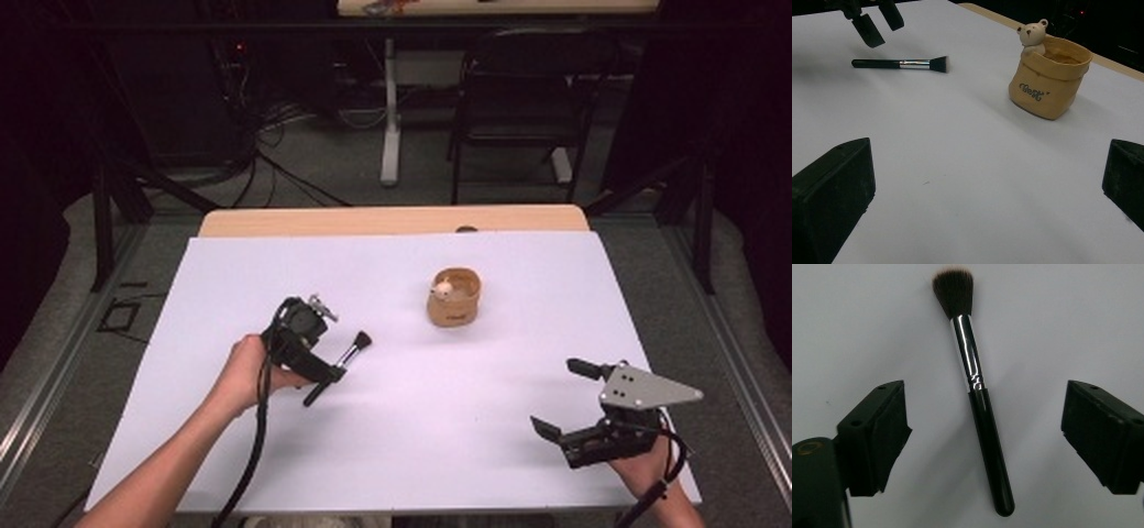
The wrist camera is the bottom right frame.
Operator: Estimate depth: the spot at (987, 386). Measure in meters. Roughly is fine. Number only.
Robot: 0.15
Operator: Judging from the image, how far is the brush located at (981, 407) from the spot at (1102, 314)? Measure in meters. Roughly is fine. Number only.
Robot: 0.10
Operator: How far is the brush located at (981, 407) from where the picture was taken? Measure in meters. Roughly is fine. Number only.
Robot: 0.14
